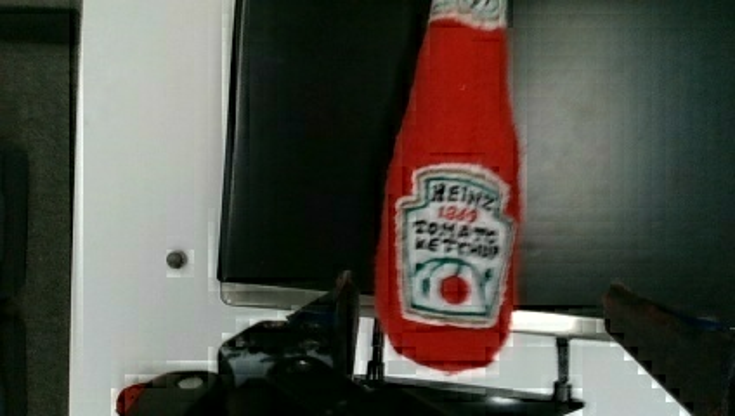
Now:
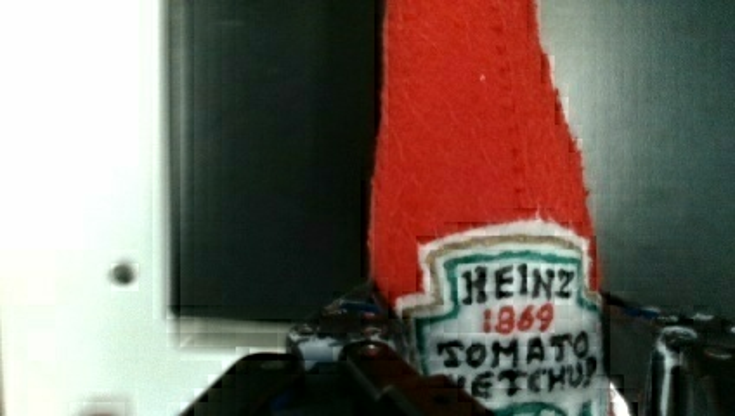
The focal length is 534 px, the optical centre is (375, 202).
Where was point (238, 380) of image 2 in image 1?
on the gripper
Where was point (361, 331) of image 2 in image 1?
on the gripper
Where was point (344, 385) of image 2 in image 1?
on the gripper
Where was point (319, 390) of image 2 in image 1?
on the gripper
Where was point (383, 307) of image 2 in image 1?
on the gripper
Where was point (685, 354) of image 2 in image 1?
on the gripper
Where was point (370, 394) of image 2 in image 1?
on the gripper
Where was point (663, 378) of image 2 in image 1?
on the gripper
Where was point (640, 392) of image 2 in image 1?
on the gripper
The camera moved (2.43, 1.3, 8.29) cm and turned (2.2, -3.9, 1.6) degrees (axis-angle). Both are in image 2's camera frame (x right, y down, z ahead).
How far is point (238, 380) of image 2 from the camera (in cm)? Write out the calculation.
In image 1: it moves with the camera, so can't triangulate
Depth by eye: about 9.8 cm
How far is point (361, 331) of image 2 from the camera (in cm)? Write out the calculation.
In image 1: it moves with the camera, so can't triangulate
Depth by eye: about 12.0 cm
